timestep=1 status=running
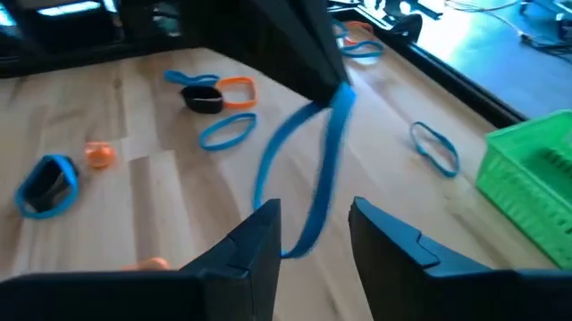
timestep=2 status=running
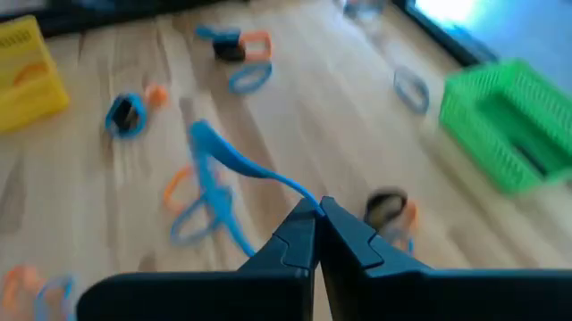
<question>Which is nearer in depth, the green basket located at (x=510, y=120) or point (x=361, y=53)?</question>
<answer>the green basket located at (x=510, y=120)</answer>
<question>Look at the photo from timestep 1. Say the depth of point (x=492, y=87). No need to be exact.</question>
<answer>191 cm</answer>
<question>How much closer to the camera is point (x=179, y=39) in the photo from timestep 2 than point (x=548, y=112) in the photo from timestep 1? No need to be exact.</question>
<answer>127 cm</answer>
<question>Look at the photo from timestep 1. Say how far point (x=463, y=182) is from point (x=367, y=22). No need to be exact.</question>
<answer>35 cm</answer>
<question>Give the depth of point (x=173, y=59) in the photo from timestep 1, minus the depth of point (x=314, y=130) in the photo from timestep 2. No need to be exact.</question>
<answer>7 cm</answer>
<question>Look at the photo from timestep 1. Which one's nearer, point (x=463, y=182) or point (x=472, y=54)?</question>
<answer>point (x=463, y=182)</answer>
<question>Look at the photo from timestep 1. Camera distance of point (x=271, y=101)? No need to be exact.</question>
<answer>37 cm</answer>
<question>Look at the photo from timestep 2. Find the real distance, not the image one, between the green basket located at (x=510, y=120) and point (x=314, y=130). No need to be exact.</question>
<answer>25 cm</answer>
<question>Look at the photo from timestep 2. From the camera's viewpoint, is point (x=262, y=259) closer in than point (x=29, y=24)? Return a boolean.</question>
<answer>true</answer>
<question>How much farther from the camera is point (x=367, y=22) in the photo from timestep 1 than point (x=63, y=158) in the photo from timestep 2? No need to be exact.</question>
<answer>17 cm</answer>
